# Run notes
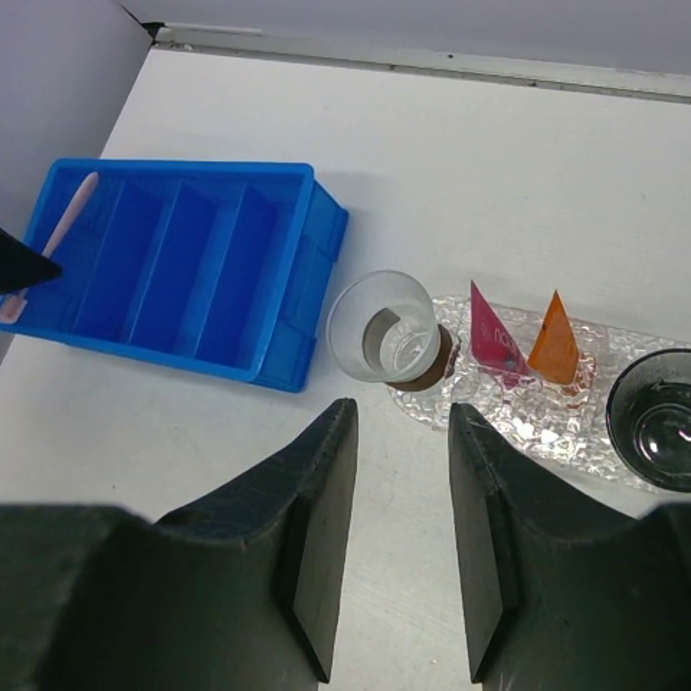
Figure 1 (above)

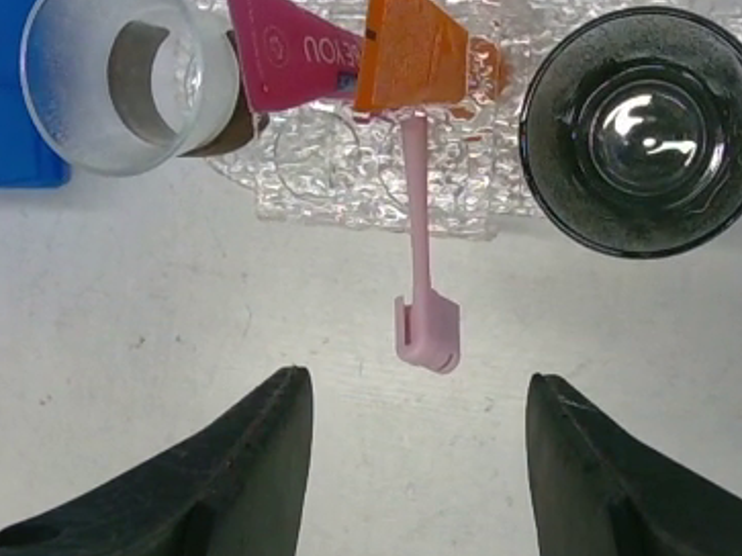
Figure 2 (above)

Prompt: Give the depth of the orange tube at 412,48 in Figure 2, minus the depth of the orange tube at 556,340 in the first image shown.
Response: -7.5 cm.

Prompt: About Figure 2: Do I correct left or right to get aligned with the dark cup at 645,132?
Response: Right.

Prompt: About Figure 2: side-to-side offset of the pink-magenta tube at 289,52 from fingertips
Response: Left 4.5 cm.

